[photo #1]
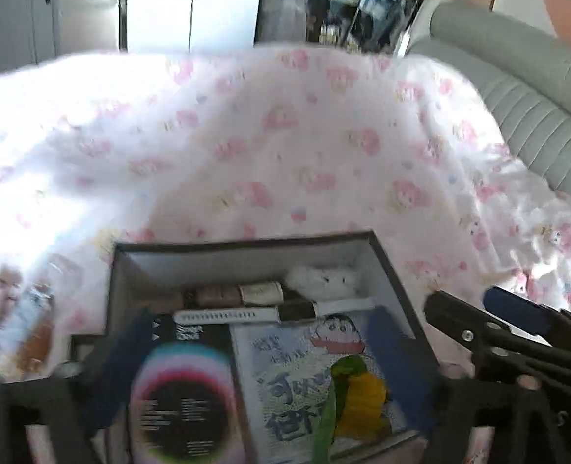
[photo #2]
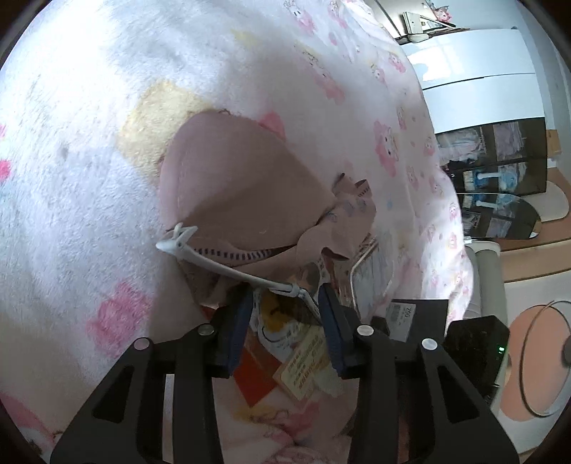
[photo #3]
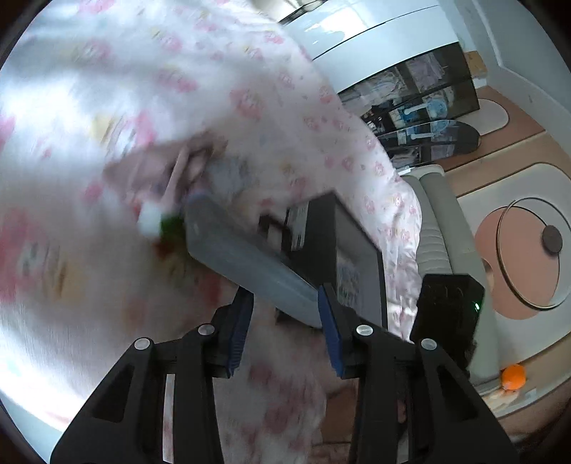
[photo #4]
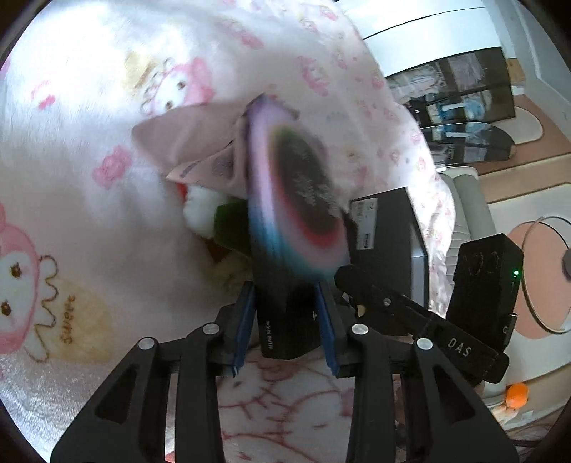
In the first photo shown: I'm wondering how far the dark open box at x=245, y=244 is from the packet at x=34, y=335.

0.287 meters

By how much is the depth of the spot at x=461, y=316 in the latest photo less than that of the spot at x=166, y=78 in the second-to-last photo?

0.105 meters

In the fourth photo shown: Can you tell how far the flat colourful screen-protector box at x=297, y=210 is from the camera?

0.131 meters

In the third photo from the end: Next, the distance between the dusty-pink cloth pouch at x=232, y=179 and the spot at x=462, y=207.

2.383 meters

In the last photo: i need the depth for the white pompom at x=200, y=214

0.145 meters

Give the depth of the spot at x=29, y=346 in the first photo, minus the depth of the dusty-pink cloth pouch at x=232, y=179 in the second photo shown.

0.150 meters

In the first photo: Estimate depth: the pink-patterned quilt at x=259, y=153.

0.606 meters

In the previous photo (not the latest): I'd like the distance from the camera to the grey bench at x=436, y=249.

1.031 meters

